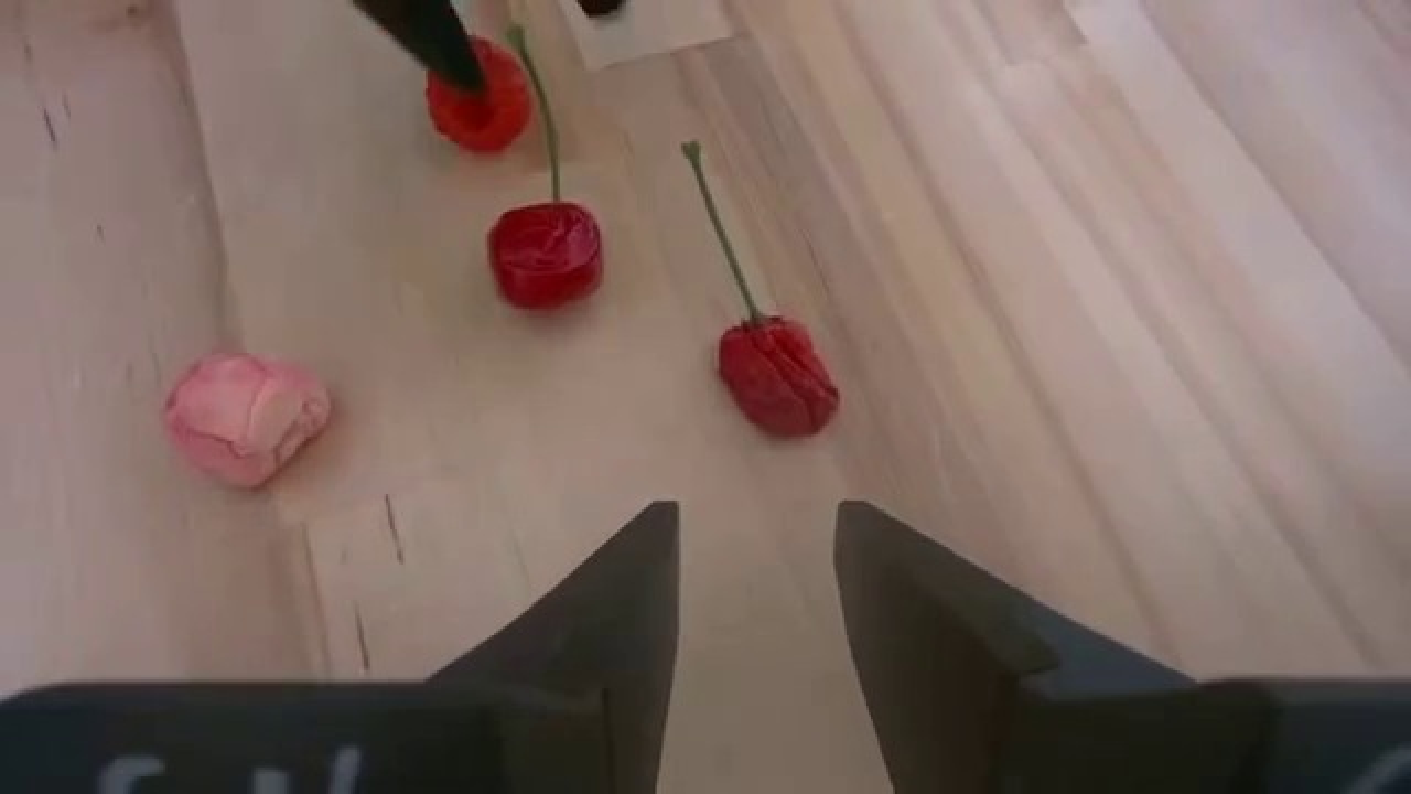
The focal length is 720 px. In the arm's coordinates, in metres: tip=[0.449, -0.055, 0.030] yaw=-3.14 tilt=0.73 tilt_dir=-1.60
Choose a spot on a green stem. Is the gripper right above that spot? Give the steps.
Green stem: at (693, 144)
Going straight down, the gripper lands at: (746, 562)
Gap right in the image ≈ -0.012 m
Gap up in the image ≈ 0.101 m
Image right, in the arm's axes = (cos(yaw), sin(yaw)) = (cos(-3.14), sin(-3.14)) = (-1.000, -0.002)
Image up, in the arm's axes = (-sin(yaw), cos(yaw)) = (0.002, -1.000)
Move = gap right × image right + gap up × image up = -0.012 × (-1.000, -0.002) + 0.101 × (0.002, -1.000) = (0.012, -0.101) m
Goal = tip + move = (0.449, -0.055) + (0.012, -0.101) = (0.461, -0.156) m
Distance to move = √(0.012² + (-0.101)²) = 0.102 m
Lined up (within 0.02 m)? 0.102 ≥ 0.02, so no
